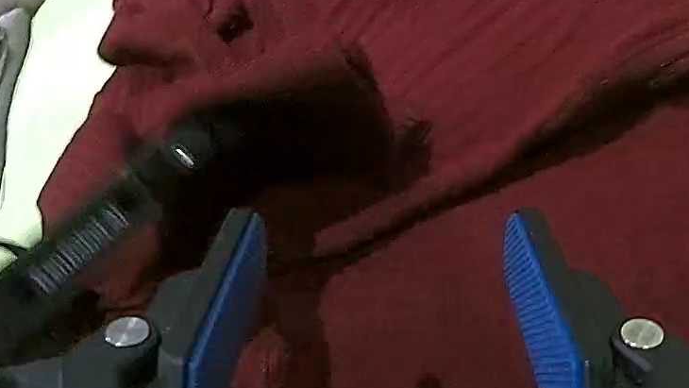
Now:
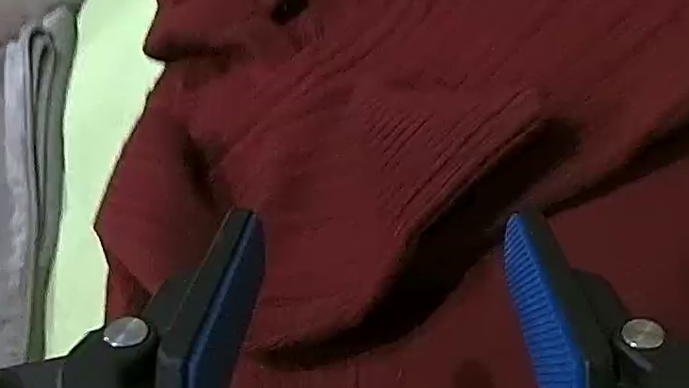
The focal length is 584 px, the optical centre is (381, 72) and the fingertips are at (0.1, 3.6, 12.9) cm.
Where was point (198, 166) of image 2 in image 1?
[139, 164]
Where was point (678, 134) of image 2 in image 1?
[552, 141]
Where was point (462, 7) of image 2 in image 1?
[388, 33]
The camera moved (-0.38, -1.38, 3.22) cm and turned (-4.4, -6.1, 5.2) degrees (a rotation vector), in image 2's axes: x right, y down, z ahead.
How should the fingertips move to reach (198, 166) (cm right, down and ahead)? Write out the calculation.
In image 1: (139, 164)
Lens distortion: too large to triangulate
Estimated depth: about 33.6 cm
Right of the camera: about -11.0 cm
Down from the camera: about 5.7 cm
Offset = (right, down, depth) - fingertips = (-11.0, 5.7, 33.6) - (0.1, 3.6, 12.9) = (-11.1, 2.1, 20.7) cm
Between the fingers? no
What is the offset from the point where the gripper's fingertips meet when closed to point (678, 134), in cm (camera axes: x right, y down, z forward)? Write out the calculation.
In image 1: (552, 141)
Lens distortion: too large to triangulate
Estimated depth: about 14.1 cm
Right of the camera: about 7.9 cm
Down from the camera: about 1.7 cm
Offset = (right, down, depth) - fingertips = (7.9, 1.7, 14.1) - (0.1, 3.6, 12.9) = (7.8, -1.9, 1.2) cm
Between the fingers? no
